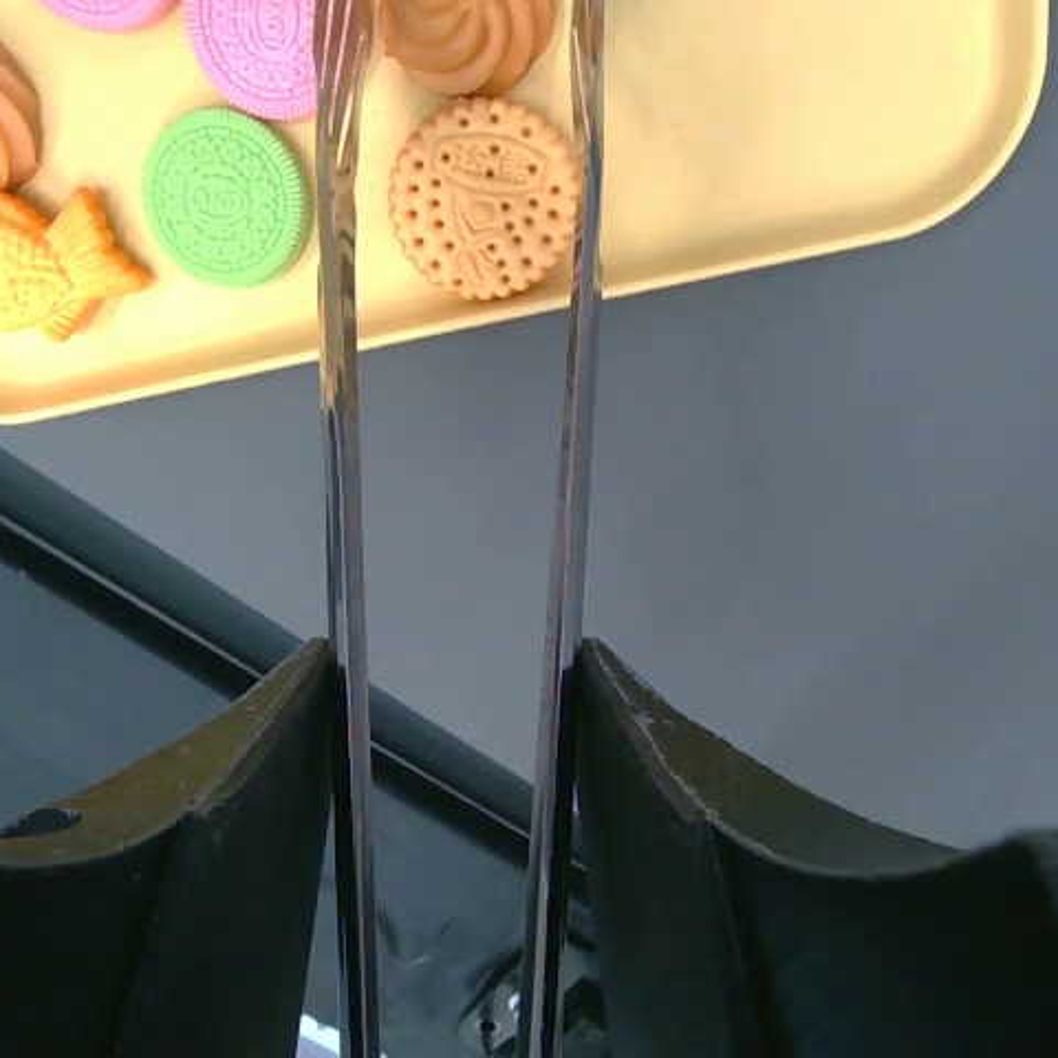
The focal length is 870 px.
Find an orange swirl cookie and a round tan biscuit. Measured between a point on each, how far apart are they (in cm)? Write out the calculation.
Orange swirl cookie: pixel (466, 34), depth ≈ 19.9 cm
Round tan biscuit: pixel (483, 195), depth ≈ 21.3 cm
Gap in the image plane ≈ 3.3 cm
Depth gap = 21.3 - 19.9 = 1.4 cm
Total distance = √(gap in the image plane² + depth gap²) = √(3.3² + 1.4²) = 3.6 cm
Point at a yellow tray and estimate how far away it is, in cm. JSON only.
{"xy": [807, 133], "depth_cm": 21.2}
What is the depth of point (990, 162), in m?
0.20
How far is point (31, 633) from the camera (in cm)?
29.1
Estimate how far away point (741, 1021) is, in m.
0.06
